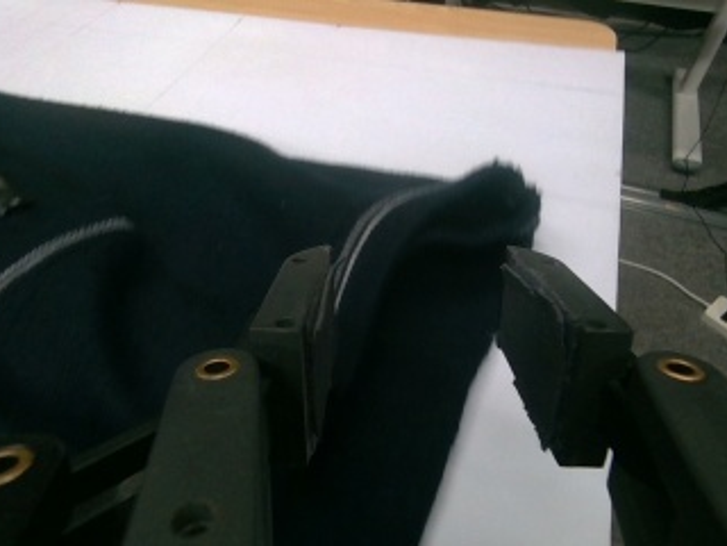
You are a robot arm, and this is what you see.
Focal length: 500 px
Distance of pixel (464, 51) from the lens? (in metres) 0.340
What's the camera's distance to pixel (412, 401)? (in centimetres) 17.7
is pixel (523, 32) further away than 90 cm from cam No.
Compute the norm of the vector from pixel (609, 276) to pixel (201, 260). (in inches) 7.0
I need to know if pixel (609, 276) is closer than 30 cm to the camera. Yes.
